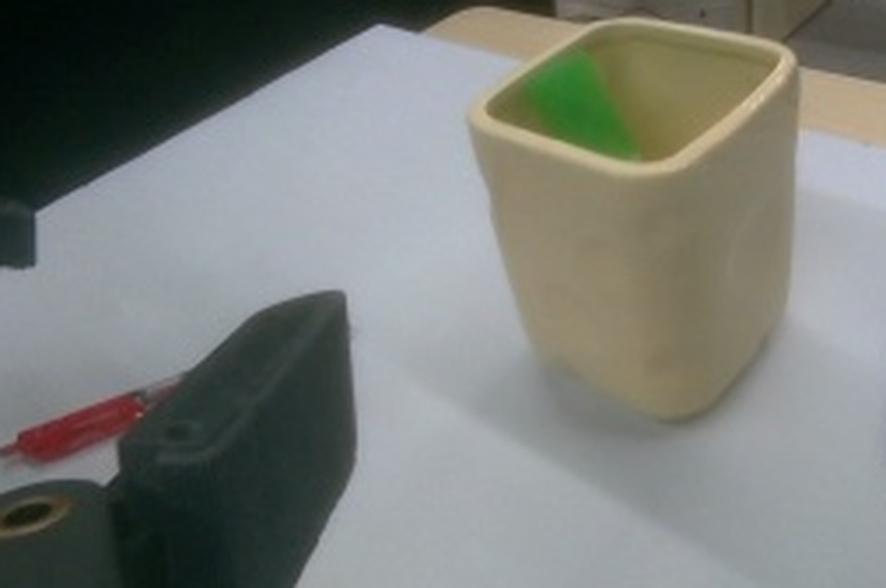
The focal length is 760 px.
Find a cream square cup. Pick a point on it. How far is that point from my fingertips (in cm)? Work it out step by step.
Where the fingertips would meet: pixel (612, 328), depth ≈ 11.2 cm
Cream square cup: pixel (642, 243), depth ≈ 21.2 cm
Forward = object depth - fingertip depth = 21.2 - 11.2 = 10.0 cm
Right of the fingertips ≈ 1.6 cm
Down from the fingertips ≈ -1.8 cm
Total distance = √(forward² + right² + down²) = √(10.0² + 1.6² + (-1.8)²) = 10.3 cm
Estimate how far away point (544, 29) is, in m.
0.594
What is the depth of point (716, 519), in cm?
24.2
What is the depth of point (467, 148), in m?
0.439
